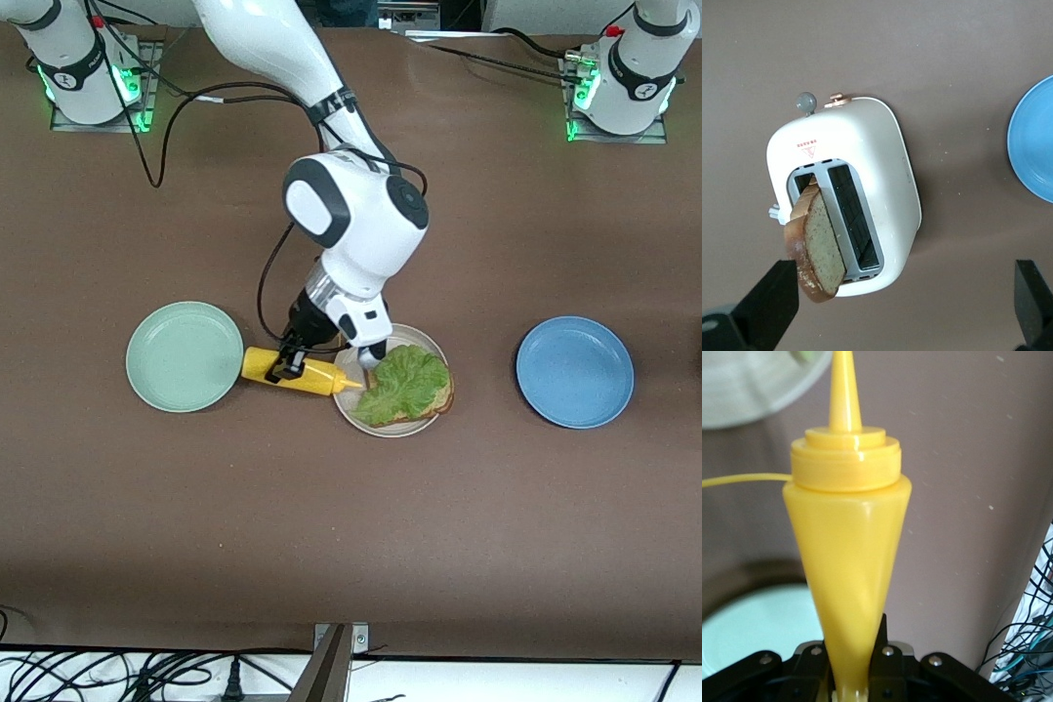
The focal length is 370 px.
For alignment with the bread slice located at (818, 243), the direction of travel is left.
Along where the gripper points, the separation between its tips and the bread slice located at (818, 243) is 8.4 in.
